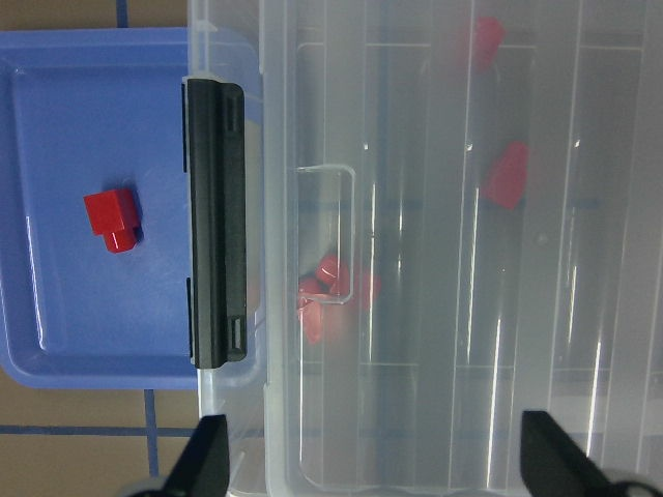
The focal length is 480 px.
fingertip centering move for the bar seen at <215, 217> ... left by 85mm, up by 62mm
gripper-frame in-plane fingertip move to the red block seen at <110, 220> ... left by 217mm, up by 54mm
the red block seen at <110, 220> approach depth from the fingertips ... 281mm
